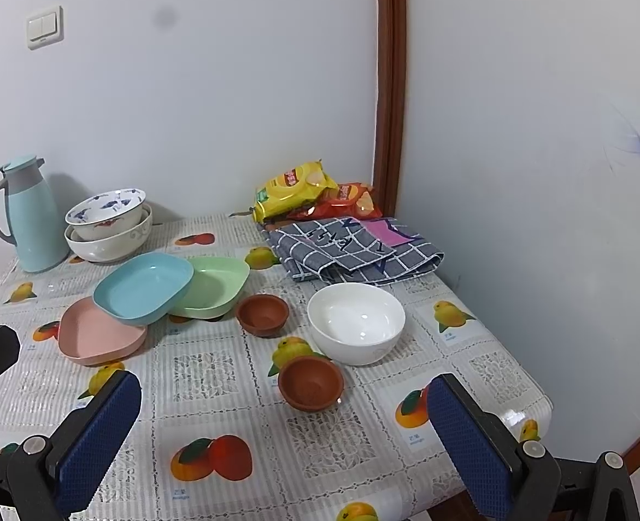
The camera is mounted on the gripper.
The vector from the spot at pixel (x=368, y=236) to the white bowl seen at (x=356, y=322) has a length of 21 centimetres.
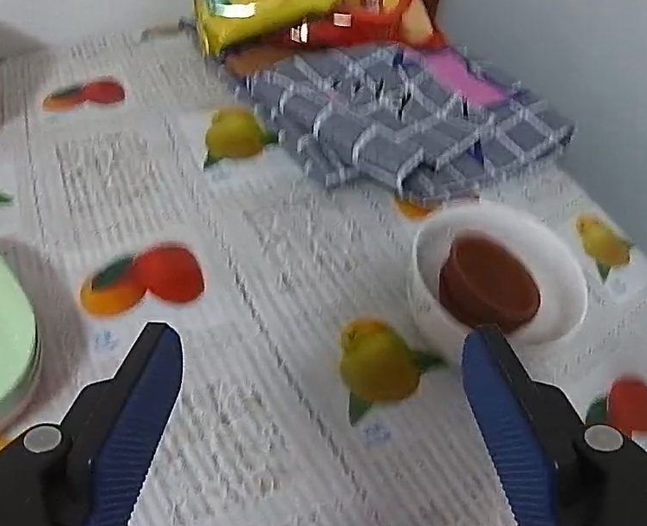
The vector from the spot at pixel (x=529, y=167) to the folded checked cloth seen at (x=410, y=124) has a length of 13 centimetres.
